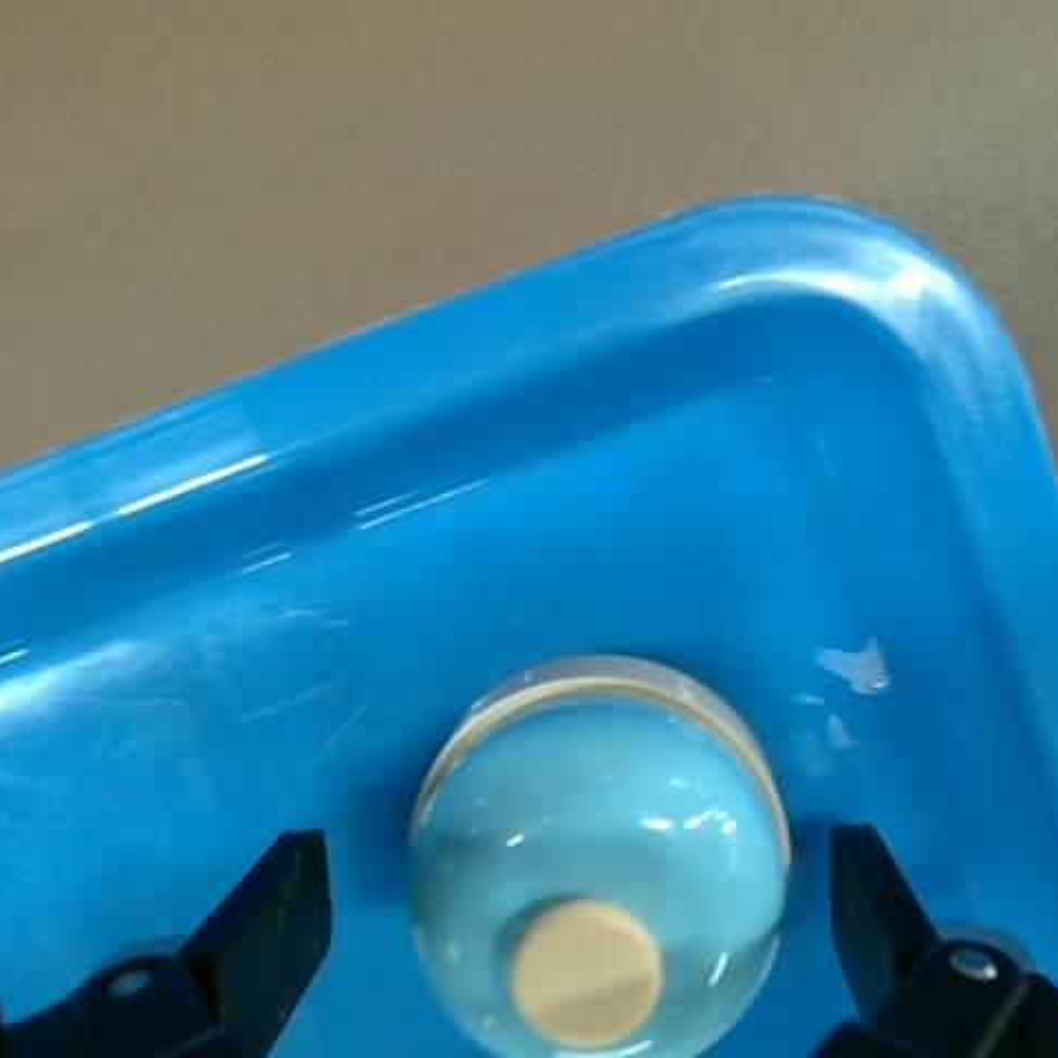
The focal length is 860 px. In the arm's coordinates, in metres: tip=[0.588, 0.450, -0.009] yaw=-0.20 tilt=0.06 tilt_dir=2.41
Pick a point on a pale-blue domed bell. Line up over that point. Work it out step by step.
Pale-blue domed bell: at (598, 871)
Where the gripper would land: (579, 842)
Error right in the image ≈ 0.008 m
Error up in the image ≈ 0.017 m (measured parallel to the ground, though from here the point appears below the landing spot)
Image right, in the arm's axes = (cos(yaw), sin(yaw)) = (cos(-0.20), sin(-0.20)) = (0.980, -0.199)
Image up, in the arm's axes = (-sin(yaw), cos(yaw)) = (0.199, 0.980)
Move = error right * image right + error up * image up = 0.008 * (0.980, -0.199) + 0.017 * (0.199, 0.980) = (0.011, 0.015) m
New position = tip + move = (0.588, 0.450) + (0.011, 0.015) = (0.599, 0.465) m
Distance to move = sqrt(0.011^2 + 0.015^2) = 0.019 m
Lined up before moving (within 0.02 m)? 0.019 < 0.02, so yes
